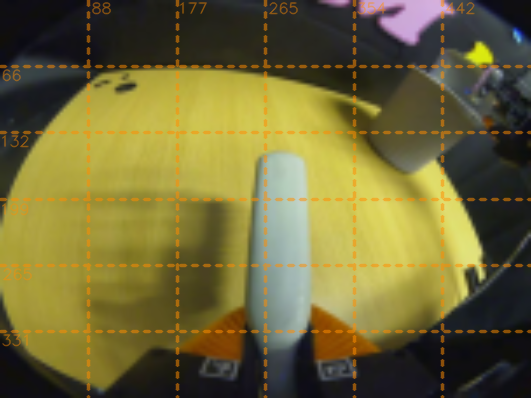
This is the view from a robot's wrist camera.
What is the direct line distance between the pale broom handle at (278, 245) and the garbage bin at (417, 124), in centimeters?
41.0 centimeters
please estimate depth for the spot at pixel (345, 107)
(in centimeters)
52.1 centimeters
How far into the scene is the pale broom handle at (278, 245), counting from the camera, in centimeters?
11.8 centimeters
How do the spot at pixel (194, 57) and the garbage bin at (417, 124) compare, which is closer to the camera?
The garbage bin at (417, 124)
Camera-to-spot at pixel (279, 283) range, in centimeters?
10.7 centimeters
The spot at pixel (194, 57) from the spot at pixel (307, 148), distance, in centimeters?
39.0 centimeters
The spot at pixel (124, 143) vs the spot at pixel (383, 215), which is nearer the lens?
The spot at pixel (124, 143)
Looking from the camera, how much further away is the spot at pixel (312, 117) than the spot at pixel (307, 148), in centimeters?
6.7 centimeters
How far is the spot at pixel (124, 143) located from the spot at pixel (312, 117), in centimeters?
37.2 centimeters
